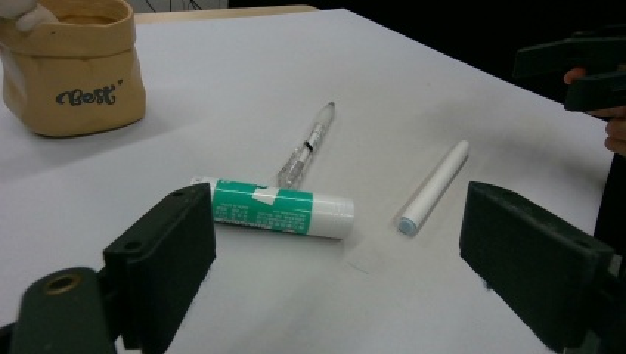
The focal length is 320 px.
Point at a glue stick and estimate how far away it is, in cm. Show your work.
Pixel: (270, 208)
Opposite edges: (268, 229), (274, 187)
Size in pixels = √((274 − 268)² + (229 − 187)²) = 42 px
Actual size ≈ 2.5 cm
Depth = focal length × actual size / size in pixels = 320 × 2.5 / 42 = 19.0 cm
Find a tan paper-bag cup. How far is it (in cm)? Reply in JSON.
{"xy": [74, 92], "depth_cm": 20.2}
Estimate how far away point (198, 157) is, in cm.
23.5
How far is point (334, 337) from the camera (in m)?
0.157
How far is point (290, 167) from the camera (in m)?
0.237
